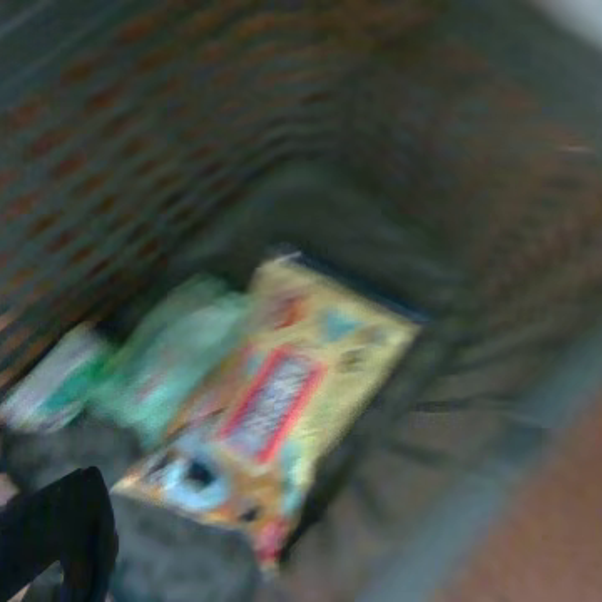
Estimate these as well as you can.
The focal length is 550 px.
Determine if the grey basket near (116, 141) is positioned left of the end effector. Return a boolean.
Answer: True
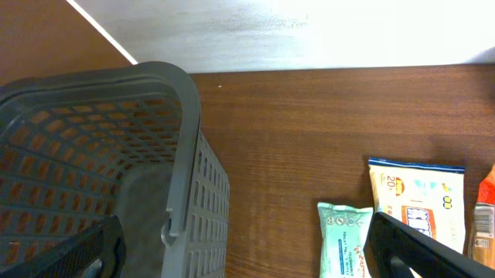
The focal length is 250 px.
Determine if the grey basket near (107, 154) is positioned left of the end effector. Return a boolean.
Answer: True
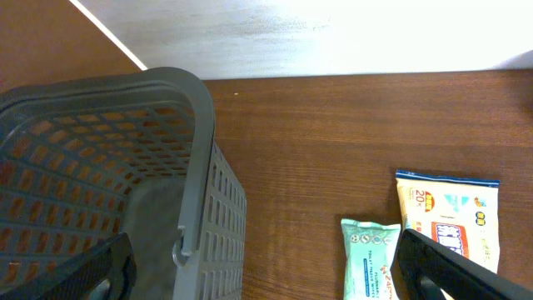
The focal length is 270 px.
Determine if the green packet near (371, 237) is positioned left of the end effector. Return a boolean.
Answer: False
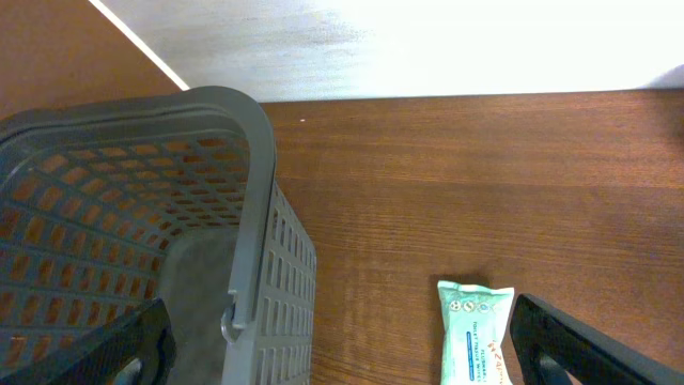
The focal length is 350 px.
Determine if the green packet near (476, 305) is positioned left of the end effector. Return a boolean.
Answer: False
